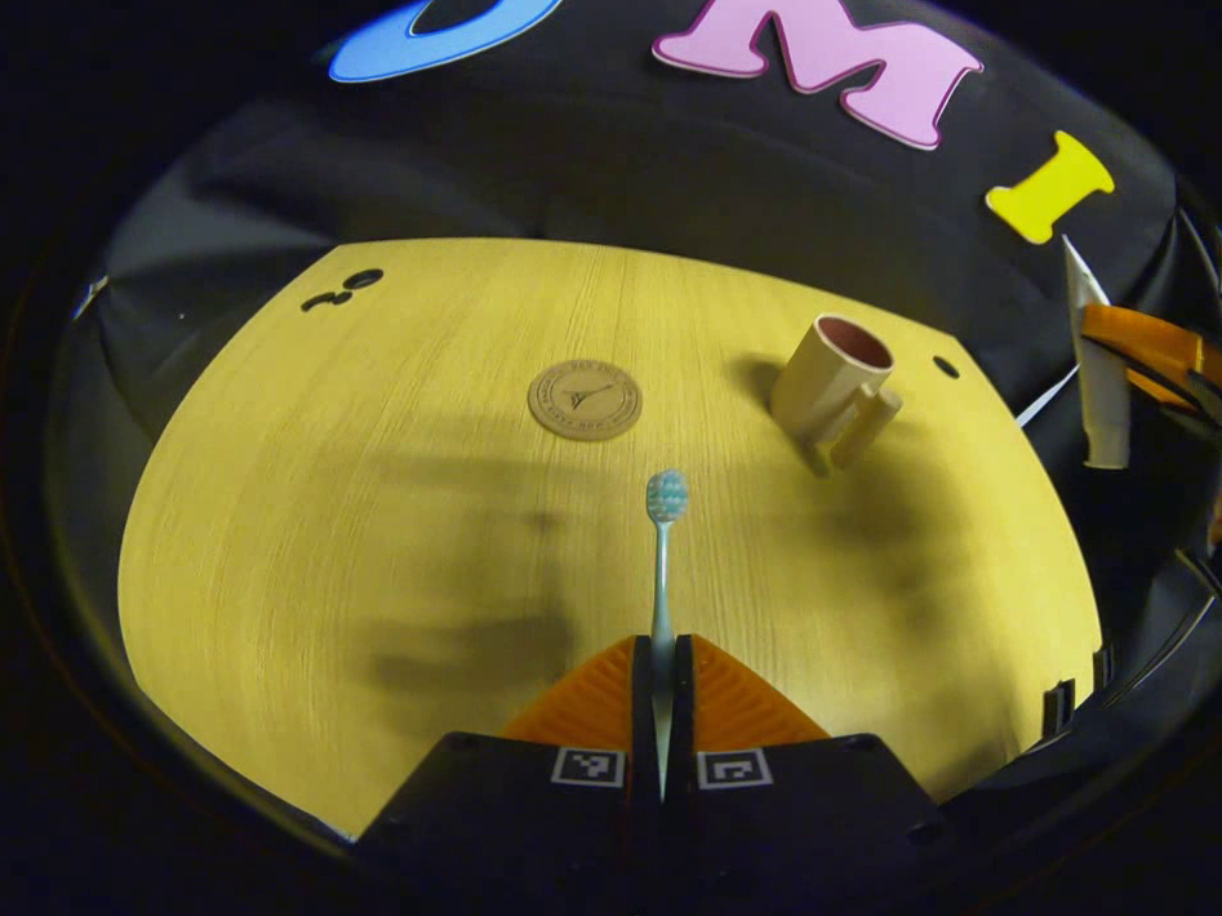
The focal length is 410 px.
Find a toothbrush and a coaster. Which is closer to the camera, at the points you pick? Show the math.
Toothbrush: at (665, 489), depth ≈ 16.6 cm
Coaster: at (585, 392), depth ≈ 31.8 cm
Compare the depths: 16.6 < 31.8
Answer: toothbrush
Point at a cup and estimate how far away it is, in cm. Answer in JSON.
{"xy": [831, 403], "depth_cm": 30.7}
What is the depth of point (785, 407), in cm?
34.2
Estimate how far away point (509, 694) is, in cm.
17.4
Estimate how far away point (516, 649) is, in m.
0.19
